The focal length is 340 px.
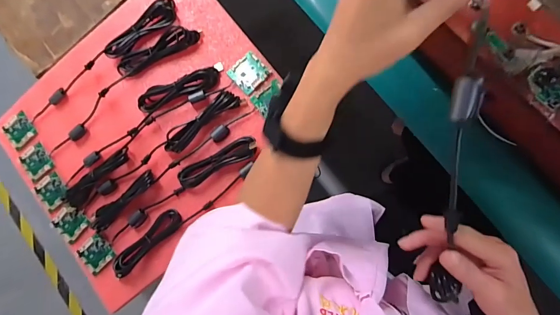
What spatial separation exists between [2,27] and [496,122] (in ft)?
3.227

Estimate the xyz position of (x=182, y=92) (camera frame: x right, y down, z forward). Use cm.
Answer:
(-17.3, -11.6, 59.7)

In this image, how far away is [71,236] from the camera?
61.6 centimetres

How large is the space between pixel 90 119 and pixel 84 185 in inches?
4.78

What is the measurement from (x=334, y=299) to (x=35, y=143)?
643mm

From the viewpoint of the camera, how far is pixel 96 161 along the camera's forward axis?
2.002ft

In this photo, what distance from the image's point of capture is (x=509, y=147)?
333 millimetres

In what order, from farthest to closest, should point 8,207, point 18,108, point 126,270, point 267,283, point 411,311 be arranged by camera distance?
point 8,207
point 18,108
point 126,270
point 411,311
point 267,283

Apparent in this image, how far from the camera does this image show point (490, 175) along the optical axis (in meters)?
0.350

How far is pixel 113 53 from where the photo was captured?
0.610 m

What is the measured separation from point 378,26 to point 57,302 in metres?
1.557

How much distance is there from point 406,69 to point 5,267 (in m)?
1.558

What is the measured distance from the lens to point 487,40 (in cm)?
27.3

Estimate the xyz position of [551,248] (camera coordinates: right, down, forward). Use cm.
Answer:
(26.8, 9.0, 33.3)

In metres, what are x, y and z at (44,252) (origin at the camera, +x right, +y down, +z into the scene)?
(-0.854, 0.345, 1.221)

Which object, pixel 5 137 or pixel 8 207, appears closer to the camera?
pixel 5 137

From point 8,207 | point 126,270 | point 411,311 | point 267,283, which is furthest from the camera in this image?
point 8,207

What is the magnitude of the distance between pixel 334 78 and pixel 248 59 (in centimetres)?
37.3

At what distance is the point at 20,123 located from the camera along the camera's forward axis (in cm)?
64.6

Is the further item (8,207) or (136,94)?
(8,207)

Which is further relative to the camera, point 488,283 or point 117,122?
point 117,122

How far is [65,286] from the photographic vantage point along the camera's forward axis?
1216mm

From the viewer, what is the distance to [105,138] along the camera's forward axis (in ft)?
2.033
